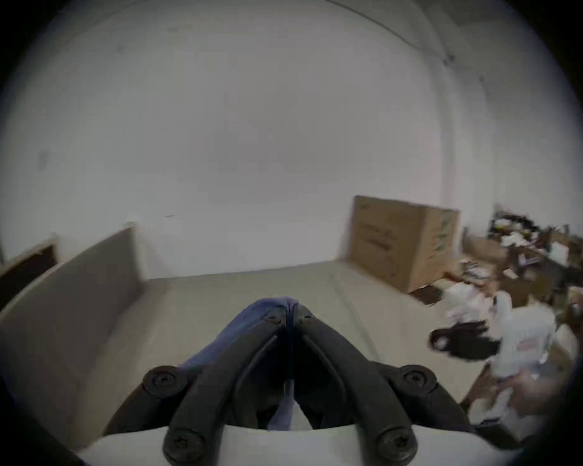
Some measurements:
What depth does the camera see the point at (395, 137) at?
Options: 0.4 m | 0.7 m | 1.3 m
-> 1.3 m
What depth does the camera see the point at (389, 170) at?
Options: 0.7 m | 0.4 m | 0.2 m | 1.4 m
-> 1.4 m
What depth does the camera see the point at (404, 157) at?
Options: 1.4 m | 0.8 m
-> 1.4 m
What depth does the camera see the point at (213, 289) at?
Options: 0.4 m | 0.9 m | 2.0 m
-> 0.9 m
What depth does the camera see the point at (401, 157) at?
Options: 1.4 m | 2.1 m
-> 1.4 m
